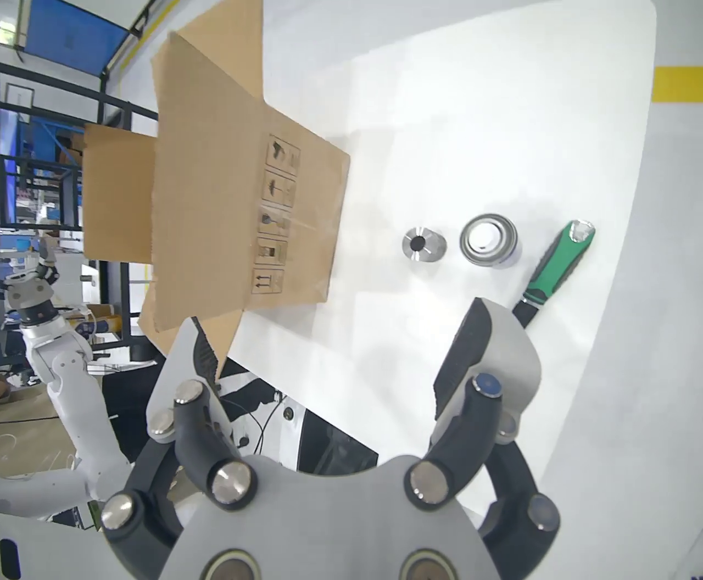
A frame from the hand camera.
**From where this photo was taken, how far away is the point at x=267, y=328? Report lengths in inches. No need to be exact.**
I'd estimate 23 inches.

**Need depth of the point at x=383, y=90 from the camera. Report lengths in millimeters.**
Estimated at 356 millimeters.

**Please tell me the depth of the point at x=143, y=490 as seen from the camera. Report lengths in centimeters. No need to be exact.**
I'd say 7 centimeters.

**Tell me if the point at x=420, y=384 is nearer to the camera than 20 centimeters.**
Nope.

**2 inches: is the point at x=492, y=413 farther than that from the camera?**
Yep.

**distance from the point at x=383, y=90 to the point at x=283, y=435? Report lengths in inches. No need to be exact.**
42 inches

